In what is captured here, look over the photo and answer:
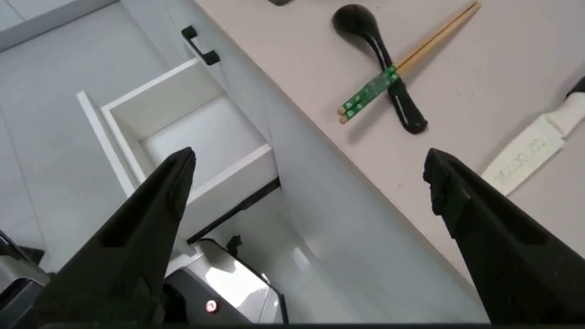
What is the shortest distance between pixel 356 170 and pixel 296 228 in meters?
0.624

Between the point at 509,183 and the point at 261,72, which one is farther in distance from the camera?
the point at 261,72

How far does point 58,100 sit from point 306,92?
1.492 meters

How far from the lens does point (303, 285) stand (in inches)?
35.85

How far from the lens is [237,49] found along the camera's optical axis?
33.0cm

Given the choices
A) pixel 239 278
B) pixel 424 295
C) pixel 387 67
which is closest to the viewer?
pixel 387 67

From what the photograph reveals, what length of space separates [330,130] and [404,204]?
0.088 m

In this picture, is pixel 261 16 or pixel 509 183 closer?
pixel 509 183

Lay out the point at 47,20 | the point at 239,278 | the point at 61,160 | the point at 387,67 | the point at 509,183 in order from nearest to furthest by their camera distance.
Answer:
the point at 509,183 < the point at 387,67 < the point at 239,278 < the point at 61,160 < the point at 47,20

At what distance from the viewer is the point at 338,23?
0.316 metres

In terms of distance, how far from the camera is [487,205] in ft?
0.295

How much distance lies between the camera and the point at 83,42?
4.774 feet

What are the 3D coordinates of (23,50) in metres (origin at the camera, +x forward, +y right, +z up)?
(1.480, -1.332, 0.574)

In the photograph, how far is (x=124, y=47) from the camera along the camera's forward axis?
1411mm

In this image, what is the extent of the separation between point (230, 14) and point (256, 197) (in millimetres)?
429

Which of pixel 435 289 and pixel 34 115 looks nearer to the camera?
pixel 435 289

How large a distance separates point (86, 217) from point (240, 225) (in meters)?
0.583

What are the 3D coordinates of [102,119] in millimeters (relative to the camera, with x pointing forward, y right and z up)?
(633, -399, 98)

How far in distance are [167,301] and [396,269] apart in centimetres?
61.5

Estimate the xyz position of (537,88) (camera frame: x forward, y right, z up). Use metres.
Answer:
(0.278, 0.235, 0.073)

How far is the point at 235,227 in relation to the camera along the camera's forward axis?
39.38 inches

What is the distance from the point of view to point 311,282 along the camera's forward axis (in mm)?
910

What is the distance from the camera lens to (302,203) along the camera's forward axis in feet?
1.973
